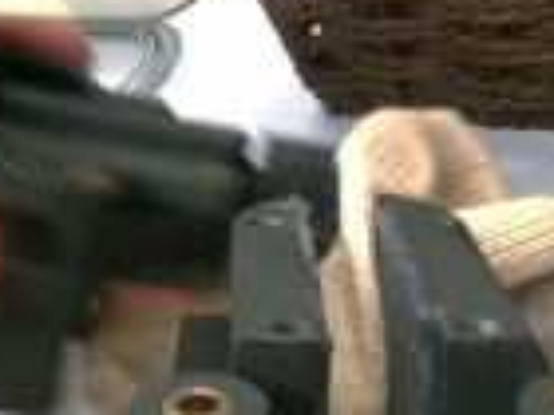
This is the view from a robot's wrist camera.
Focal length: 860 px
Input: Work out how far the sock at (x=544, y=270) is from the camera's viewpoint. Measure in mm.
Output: 109 mm.
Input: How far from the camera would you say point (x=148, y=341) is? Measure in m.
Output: 0.156 m.
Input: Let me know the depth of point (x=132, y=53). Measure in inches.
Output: 12.4 in.
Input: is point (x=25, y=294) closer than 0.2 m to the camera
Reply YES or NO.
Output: YES.
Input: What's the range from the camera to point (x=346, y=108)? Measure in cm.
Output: 24.0 cm.
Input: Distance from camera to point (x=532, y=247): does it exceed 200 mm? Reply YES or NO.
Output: NO.
